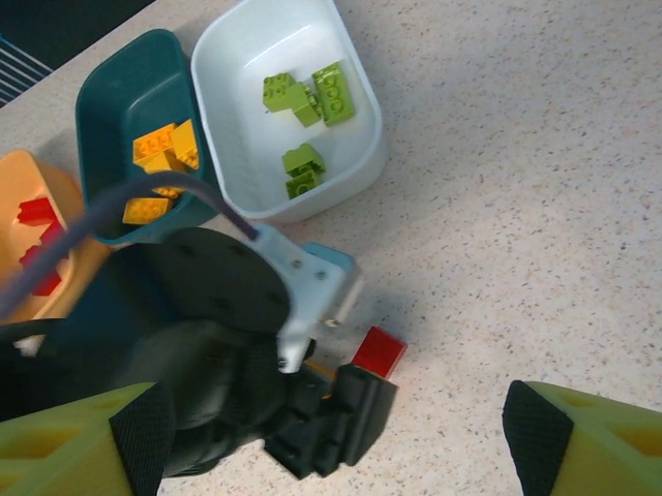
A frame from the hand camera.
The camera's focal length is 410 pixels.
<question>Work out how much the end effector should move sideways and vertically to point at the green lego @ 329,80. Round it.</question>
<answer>1 cm left, 5 cm up</answer>
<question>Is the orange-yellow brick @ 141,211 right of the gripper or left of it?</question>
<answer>left</answer>
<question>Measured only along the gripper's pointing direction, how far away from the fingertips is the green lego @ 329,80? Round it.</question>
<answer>approximately 39 cm</answer>
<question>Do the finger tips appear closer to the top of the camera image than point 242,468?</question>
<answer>yes</answer>
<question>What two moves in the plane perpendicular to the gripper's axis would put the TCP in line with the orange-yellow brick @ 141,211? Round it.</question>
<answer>23 cm left, 9 cm down</answer>
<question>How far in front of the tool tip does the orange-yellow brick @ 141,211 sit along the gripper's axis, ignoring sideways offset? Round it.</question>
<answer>approximately 38 cm</answer>
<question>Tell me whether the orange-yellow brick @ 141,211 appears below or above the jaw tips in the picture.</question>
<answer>above</answer>
